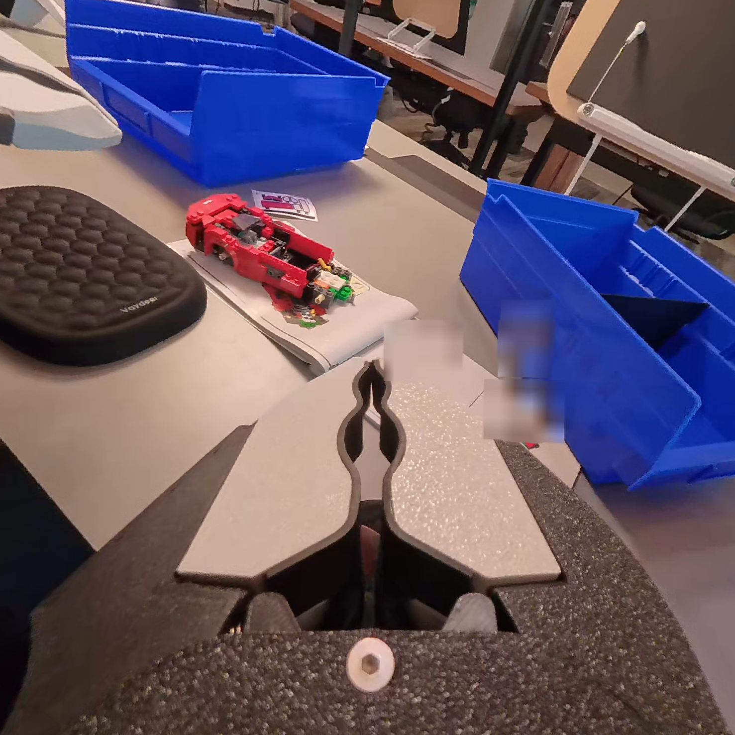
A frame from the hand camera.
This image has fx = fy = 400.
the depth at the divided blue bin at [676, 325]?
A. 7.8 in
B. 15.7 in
B.
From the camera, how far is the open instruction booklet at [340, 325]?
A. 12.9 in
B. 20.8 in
A.
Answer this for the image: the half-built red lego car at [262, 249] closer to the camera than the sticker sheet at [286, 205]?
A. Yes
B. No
A.
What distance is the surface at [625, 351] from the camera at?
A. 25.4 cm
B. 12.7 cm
A.
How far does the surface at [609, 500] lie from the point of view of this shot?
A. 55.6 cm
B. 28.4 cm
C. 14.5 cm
B.
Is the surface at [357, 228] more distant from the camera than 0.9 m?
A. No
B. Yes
A.
